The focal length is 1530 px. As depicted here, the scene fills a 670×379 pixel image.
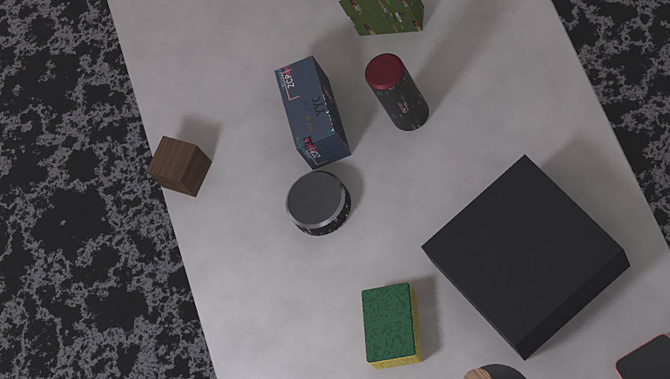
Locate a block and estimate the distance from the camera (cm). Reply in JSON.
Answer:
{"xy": [179, 166], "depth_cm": 211.4}

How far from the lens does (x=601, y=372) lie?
186.6 centimetres

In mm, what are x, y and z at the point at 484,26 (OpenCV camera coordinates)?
(208, -226, 2116)

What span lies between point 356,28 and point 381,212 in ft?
0.92

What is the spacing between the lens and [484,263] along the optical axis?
1908 millimetres

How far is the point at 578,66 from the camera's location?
6.707ft

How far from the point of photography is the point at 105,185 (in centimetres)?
294.8

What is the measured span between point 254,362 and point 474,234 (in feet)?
1.13

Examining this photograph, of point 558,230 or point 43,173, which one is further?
point 43,173

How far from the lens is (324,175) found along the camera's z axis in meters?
2.06

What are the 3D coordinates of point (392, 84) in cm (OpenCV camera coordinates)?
(7.4, -13.5, 197.0)

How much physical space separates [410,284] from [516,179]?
0.20 m

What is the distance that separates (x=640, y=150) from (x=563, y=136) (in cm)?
65.4

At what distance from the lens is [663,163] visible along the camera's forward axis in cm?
260.1

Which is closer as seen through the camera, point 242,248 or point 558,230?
point 558,230

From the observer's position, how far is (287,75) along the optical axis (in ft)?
6.89

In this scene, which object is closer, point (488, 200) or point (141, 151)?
point (488, 200)

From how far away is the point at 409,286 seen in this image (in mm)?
1961

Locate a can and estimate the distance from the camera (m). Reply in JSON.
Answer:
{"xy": [397, 91], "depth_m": 1.986}
